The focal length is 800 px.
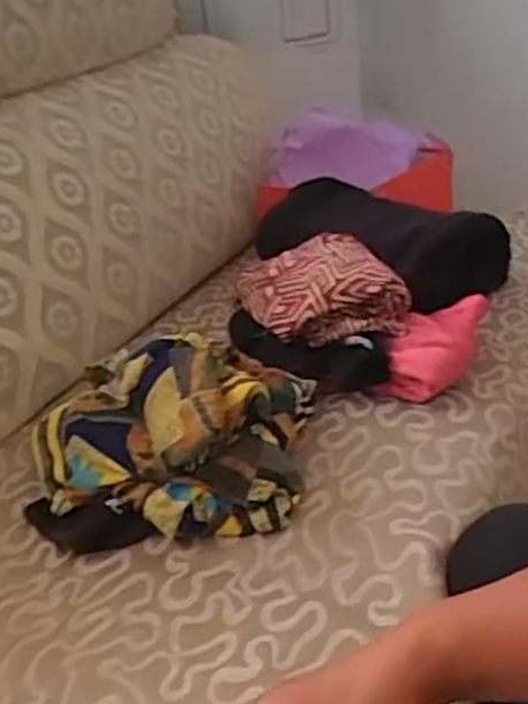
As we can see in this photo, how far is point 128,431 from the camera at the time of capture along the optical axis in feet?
2.623

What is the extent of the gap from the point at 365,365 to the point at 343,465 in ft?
0.422

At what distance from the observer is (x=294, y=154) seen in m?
1.219

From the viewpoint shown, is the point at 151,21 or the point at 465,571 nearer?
the point at 465,571

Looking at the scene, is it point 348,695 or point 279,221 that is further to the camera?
point 279,221

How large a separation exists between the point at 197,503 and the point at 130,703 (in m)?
0.209

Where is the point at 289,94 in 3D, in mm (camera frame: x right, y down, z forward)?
(45, -437, 1387)

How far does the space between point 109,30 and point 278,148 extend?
294mm

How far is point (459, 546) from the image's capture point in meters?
0.664

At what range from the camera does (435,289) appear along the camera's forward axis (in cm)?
102.5

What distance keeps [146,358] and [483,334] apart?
16.78 inches

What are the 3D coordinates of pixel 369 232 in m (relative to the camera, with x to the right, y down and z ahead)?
(0.133, -0.150, 1.010)

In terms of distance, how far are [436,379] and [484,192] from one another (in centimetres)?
67.4

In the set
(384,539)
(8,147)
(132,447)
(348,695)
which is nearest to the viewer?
(348,695)

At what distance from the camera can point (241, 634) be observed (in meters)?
0.635

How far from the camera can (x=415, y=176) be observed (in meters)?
1.302

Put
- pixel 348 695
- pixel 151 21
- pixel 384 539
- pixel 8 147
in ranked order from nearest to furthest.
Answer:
pixel 348 695
pixel 384 539
pixel 8 147
pixel 151 21

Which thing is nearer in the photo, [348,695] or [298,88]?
[348,695]

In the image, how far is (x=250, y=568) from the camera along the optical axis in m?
0.723

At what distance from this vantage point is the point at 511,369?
912 mm

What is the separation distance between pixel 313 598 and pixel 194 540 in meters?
0.136

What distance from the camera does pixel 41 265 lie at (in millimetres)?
991

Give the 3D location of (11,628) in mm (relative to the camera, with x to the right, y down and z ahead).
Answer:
(-209, 230, 666)
